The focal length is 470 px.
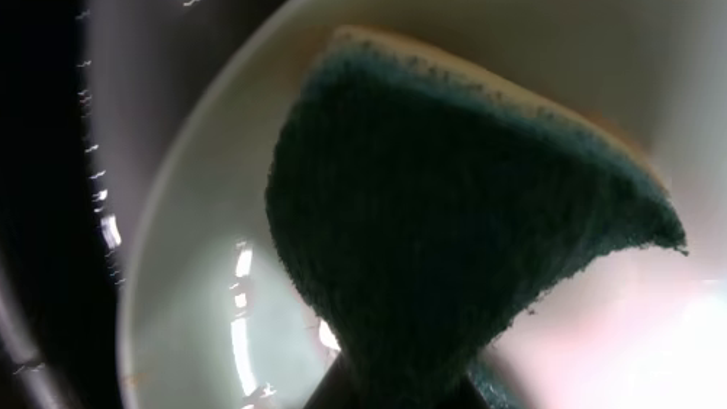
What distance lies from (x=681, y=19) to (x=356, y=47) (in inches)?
2.16

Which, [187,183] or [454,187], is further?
[187,183]

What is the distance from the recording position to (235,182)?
0.092 metres

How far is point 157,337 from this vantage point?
0.105 meters

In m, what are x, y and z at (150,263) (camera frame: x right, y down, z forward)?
(-0.043, 0.012, 0.100)

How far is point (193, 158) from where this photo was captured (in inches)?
3.57

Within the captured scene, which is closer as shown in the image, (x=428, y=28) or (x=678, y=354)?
(x=428, y=28)

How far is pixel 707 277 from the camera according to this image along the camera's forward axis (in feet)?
0.302

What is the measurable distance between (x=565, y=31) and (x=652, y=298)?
0.059m

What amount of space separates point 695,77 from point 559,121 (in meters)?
0.031

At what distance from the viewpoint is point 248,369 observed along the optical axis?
0.359 feet

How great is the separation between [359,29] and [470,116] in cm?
2.4

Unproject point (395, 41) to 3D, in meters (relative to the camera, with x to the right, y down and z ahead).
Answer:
(0.005, -0.026, 0.074)

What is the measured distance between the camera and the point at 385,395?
7.4 centimetres

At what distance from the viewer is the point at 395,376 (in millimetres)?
73

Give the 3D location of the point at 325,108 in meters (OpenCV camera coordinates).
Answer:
(-0.005, -0.014, 0.071)

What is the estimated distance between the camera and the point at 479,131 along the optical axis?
68mm

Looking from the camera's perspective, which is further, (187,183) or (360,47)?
(187,183)

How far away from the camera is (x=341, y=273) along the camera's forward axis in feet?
0.239

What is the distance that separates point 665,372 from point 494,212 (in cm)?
6.8

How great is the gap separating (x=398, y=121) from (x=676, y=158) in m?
0.056
